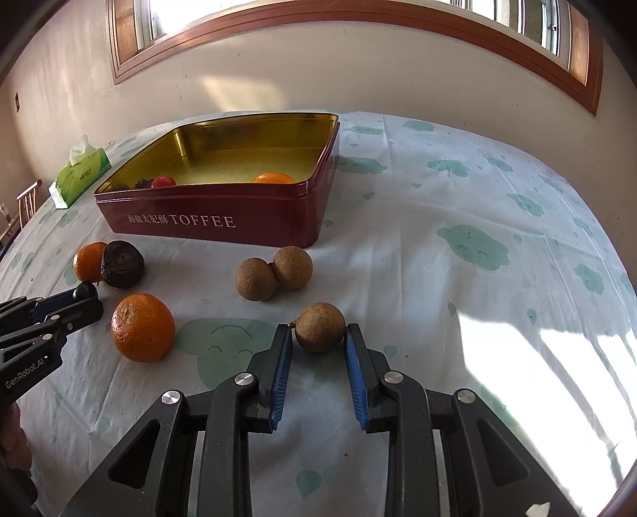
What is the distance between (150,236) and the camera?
18.7 centimetres

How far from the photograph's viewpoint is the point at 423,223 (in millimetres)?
184

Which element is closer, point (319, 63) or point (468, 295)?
point (468, 295)

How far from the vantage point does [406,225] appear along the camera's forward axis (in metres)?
0.183

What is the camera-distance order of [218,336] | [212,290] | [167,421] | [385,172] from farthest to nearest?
1. [385,172]
2. [212,290]
3. [218,336]
4. [167,421]

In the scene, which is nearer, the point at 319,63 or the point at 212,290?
the point at 212,290

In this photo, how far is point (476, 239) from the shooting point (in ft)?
0.573

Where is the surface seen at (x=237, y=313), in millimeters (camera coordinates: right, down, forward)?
(-47, 26, 139)

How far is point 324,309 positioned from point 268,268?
0.043 metres

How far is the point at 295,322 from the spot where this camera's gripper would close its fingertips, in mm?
17

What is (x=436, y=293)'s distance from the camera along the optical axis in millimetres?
142

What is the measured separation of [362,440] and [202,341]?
3.97 inches

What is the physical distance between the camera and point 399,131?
1.112 feet

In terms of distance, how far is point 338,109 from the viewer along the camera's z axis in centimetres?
50.5

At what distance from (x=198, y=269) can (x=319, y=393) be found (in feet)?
0.386

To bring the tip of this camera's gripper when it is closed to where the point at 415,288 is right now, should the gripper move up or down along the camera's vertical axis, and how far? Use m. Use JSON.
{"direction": "up", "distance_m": 0.025}

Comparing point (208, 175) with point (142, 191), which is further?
point (208, 175)

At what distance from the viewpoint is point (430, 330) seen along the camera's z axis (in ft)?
0.417

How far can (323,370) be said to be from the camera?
4.57 inches

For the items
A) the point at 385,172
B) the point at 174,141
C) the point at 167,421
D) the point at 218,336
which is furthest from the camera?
the point at 174,141

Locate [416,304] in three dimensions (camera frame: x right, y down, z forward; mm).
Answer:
(59, 21, 138)

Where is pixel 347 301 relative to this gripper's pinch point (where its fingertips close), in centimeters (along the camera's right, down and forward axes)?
(1.6, -1.8, 1.2)

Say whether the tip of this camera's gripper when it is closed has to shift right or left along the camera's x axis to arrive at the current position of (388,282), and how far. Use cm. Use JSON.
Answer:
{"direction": "right", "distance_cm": 4.4}

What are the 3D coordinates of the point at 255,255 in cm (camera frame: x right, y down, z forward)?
(-4.3, -1.0, 16.8)

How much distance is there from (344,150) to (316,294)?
21.3 centimetres

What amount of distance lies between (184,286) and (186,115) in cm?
72.8
